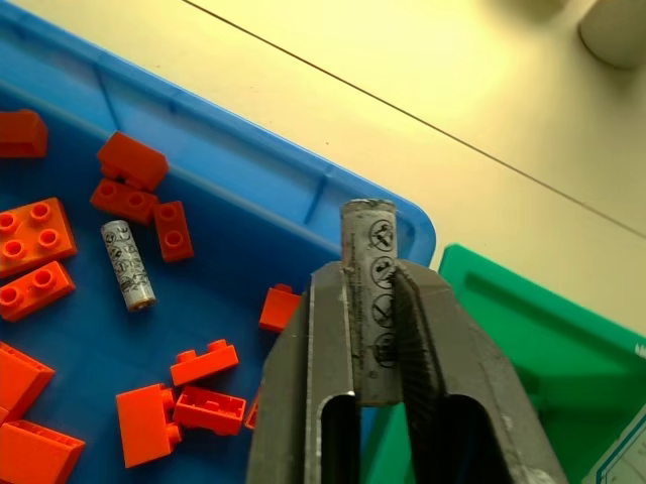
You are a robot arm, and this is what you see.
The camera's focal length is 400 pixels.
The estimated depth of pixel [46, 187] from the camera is 207 mm.
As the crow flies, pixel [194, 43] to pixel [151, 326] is 179 mm.
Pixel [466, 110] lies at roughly 290 mm from the camera.
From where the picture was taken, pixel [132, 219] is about 207 mm away.
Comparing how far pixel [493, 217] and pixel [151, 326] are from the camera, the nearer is pixel [151, 326].
